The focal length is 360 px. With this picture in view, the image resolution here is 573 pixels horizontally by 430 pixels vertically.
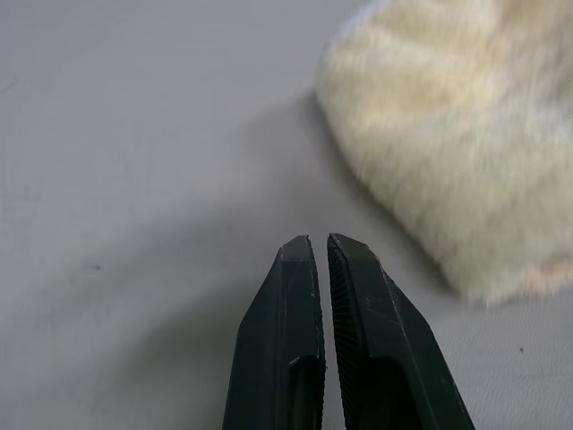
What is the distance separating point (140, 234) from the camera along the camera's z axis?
0.461 ft

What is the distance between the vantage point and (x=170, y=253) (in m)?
0.133

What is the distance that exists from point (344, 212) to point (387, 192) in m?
0.017

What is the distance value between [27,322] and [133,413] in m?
0.057

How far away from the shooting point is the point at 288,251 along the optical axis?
85 mm

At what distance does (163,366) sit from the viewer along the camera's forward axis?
0.106m

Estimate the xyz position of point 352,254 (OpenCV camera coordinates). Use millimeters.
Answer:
(15, 9, 81)

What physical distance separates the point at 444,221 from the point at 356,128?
44 millimetres

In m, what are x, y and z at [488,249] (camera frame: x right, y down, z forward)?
(0.056, 0.009, 0.096)

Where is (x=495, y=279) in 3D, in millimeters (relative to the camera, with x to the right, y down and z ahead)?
(59, 18, 99)

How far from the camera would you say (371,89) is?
119 millimetres

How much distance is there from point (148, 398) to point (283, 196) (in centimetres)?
8.1

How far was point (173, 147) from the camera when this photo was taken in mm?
170

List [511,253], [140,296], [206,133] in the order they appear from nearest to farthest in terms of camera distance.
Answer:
[511,253] < [140,296] < [206,133]

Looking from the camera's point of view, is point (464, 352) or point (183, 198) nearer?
point (464, 352)

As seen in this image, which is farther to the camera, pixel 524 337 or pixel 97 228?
pixel 97 228

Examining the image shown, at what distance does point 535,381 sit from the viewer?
0.308 feet

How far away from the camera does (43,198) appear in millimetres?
162

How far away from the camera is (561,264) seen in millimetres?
99

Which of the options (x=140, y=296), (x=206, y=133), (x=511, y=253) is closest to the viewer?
(x=511, y=253)

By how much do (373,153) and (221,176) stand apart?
0.069 meters

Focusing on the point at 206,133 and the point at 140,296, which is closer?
the point at 140,296
